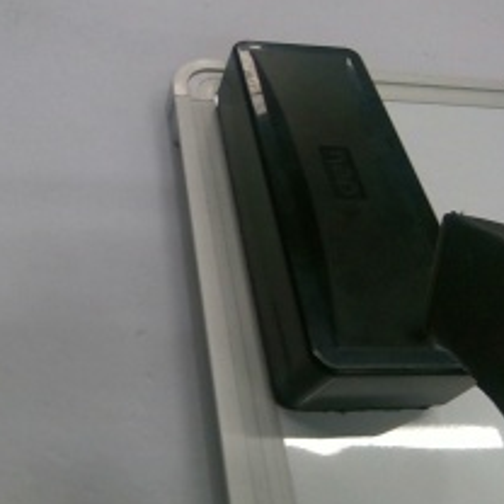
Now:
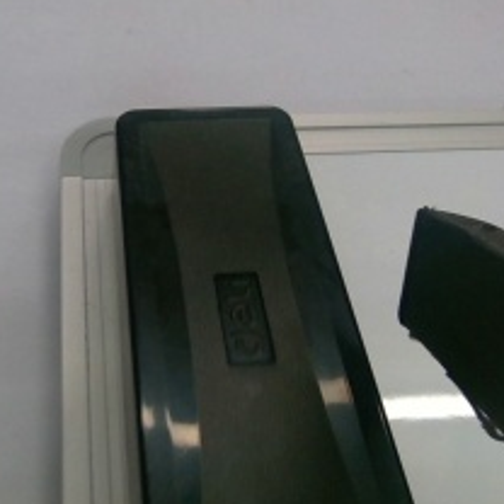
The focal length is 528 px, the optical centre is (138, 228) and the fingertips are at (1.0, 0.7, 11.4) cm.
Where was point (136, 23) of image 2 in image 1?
out of view
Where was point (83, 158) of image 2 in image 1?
[189, 86]
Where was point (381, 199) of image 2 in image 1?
[419, 139]
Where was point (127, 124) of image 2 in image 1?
[240, 50]
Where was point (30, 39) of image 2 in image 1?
[128, 3]
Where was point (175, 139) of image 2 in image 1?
[277, 63]
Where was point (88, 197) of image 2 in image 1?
[196, 112]
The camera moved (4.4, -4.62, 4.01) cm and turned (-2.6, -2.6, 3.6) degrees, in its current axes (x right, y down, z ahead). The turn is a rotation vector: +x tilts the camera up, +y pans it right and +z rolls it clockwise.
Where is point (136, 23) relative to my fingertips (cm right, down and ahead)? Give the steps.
Same point in image 1: out of view, so can't triangulate
Depth ≈ 22.8 cm
Right of the camera = (x - centre x) × depth / focal length = (136 - 138) × 22.8 / 528 = -0.1 cm
Down from the camera = (y - centre y) × depth / focal length = (23 - 228) × 22.8 / 528 = -8.9 cm
Offset = (right, down, depth) - fingertips = (-0.1, -8.9, 22.8) - (1.0, 0.7, 11.4) = (-1.1, -9.6, 11.4) cm
If I closed now, would that point be between the fingertips? no
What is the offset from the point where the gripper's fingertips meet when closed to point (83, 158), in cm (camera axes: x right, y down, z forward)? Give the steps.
Same point in image 1: (189, 86)
Lens distortion: small
With the camera's turn undone = (189, 86) rotated by (2.6, 2.6, -3.6) degrees = (204, 55)
Shift in x = 204 - 83 = 121 px
Pixels from centre = 204 - 138 = 66 px
Depth = (focal length × move right - pixels from centre × move ahead) / shift = (528 × 4.4 - 66 × 4.01) / 121 = (2323.2 - 264.66) / 121 = 2058.54 / 121 = 17.0 cm
Right of the camera = (x - centre x) × depth / focal length = (83 - 138) × 17.0 / 528 = -1.8 cm
Down from the camera = (y - centre y) × depth / focal length = (158 - 228) × 17.0 / 528 = -2.3 cm
Offset = (right, down, depth) - fingertips = (-1.8, -2.3, 17.0) - (1.0, 0.7, 11.4) = (-2.8, -3.0, 5.6) cm
If I closed now, would that point be between the fingertips? no
